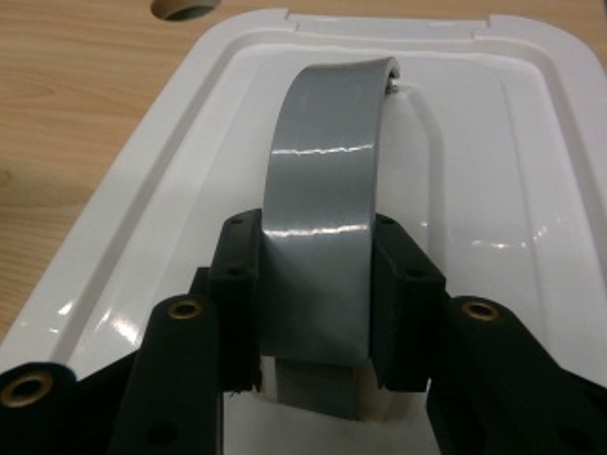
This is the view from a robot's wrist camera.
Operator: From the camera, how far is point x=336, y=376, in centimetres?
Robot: 10 centimetres
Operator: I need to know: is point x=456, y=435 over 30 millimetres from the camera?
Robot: yep
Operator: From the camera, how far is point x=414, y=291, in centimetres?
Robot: 7 centimetres
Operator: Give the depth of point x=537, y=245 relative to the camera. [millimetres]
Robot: 157 millimetres
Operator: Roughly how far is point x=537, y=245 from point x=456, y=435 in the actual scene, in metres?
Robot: 0.11 metres
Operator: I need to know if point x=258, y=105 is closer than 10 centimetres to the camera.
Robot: nope
